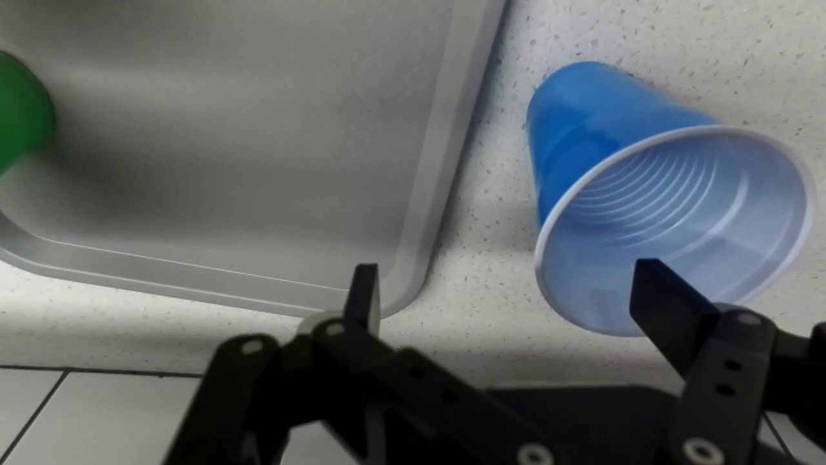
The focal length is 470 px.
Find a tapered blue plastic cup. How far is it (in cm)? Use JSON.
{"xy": [669, 186], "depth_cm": 21.7}
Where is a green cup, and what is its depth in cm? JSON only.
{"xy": [27, 110], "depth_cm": 24.6}
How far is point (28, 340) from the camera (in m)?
0.394
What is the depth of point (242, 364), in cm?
9.9
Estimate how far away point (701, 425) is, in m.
0.074
